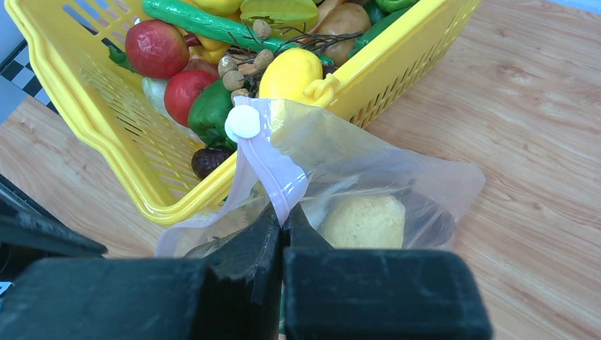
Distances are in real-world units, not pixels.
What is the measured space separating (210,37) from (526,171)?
1.474 feet

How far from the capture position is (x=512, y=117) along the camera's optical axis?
43.5 cm

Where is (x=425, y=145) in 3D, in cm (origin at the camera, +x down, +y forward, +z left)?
(-3.3, 43.8, -18.5)

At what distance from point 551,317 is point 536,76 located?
0.333 meters

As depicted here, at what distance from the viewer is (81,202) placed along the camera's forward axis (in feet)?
1.606

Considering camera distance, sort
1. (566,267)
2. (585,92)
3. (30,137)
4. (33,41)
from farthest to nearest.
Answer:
(30,137) > (585,92) > (566,267) > (33,41)

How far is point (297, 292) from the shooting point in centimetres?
3.2

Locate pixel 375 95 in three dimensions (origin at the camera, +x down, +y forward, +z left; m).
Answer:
(-0.083, 0.345, -0.089)

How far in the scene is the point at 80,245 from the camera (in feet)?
0.446

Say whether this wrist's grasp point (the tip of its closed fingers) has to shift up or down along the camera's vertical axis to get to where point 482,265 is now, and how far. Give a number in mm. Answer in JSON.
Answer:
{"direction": "down", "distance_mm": 105}

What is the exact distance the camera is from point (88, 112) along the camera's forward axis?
0.242 metres

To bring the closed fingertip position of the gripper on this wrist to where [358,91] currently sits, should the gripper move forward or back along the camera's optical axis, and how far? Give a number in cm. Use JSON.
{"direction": "forward", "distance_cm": 13.4}

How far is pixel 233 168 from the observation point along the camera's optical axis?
8.00 inches

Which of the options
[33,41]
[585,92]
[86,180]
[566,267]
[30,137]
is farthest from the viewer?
[30,137]

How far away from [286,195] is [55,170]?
0.570 metres

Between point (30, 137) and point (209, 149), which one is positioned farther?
point (30, 137)

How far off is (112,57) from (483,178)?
517 millimetres

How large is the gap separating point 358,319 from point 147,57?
412 mm

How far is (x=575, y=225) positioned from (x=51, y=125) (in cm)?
83.2

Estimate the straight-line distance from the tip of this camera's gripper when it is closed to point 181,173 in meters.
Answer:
0.187

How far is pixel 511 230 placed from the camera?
1.271 feet

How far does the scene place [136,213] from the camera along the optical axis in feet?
1.539

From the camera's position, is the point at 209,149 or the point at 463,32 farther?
the point at 463,32

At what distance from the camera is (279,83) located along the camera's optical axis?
0.284m

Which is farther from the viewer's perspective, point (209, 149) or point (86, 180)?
point (86, 180)

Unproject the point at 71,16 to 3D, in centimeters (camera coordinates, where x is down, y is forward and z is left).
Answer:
(-17.5, 34.7, 26.0)

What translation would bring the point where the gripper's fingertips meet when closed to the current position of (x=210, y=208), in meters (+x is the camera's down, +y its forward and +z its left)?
(0.010, 0.065, 0.055)
